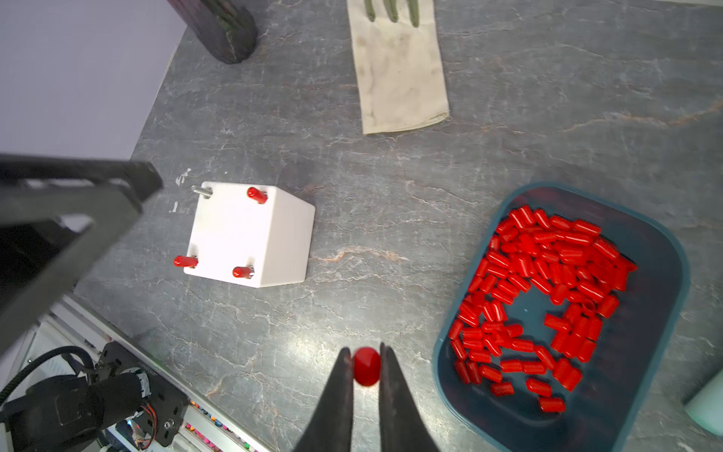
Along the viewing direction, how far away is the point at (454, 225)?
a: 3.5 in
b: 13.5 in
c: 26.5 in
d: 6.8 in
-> b: 13.5 in
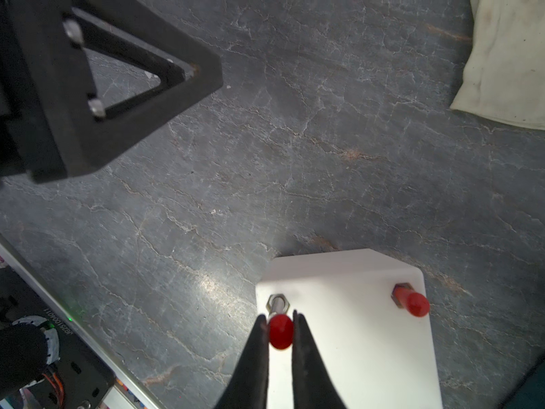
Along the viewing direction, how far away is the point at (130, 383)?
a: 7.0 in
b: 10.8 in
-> b: 10.8 in
